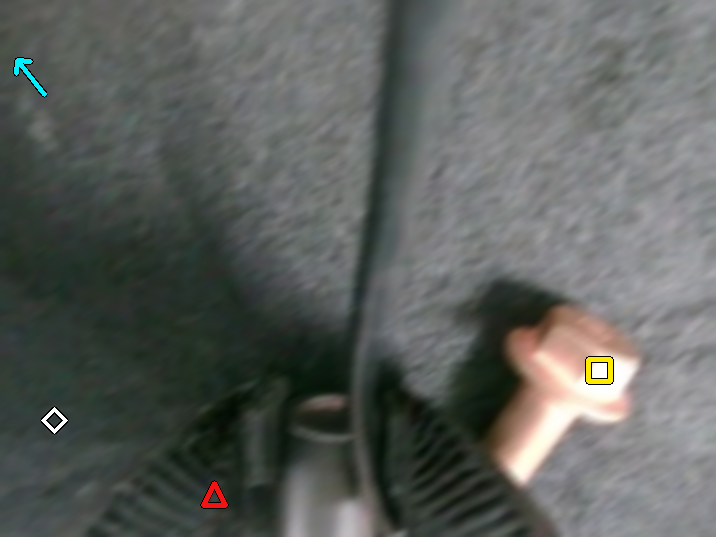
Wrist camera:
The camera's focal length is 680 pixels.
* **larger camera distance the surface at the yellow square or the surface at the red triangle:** The surface at the yellow square
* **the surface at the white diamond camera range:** 0.13 m
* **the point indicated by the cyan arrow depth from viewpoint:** 0.11 m
